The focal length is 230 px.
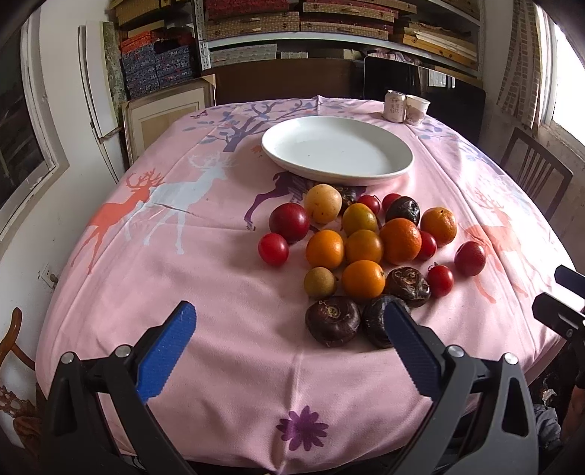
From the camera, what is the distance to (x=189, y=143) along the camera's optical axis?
45.0cm

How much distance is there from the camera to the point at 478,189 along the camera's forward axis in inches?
12.52

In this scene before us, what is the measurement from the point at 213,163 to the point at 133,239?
197 mm

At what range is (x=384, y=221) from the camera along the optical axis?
263 millimetres

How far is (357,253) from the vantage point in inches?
7.81

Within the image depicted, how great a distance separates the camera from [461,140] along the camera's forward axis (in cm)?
46.5

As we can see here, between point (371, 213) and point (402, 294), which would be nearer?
point (402, 294)

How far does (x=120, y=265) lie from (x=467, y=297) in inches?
14.95

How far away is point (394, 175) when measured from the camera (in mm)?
274

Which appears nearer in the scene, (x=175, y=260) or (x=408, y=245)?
(x=408, y=245)

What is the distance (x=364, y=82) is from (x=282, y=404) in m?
1.41

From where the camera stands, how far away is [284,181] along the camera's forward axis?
12.86 inches

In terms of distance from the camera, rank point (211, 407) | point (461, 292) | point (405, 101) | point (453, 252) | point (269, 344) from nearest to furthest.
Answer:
point (211, 407) < point (269, 344) < point (461, 292) < point (453, 252) < point (405, 101)

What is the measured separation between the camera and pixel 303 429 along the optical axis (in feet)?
0.36

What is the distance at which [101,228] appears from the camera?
0.25 m

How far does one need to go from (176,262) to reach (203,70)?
1.36m

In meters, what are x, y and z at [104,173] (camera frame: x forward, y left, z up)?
(1.020, 1.166, 0.402)

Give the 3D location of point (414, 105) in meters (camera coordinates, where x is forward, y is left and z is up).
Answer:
(0.504, -0.346, 0.375)

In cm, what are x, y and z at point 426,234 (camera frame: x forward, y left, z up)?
(21.2, -14.1, 0.3)

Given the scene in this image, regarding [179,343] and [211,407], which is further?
[211,407]

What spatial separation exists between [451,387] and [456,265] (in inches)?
8.05

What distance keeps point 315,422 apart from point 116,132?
1.73 metres

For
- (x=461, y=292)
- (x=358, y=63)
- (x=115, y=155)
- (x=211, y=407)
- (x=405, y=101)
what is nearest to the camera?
(x=211, y=407)
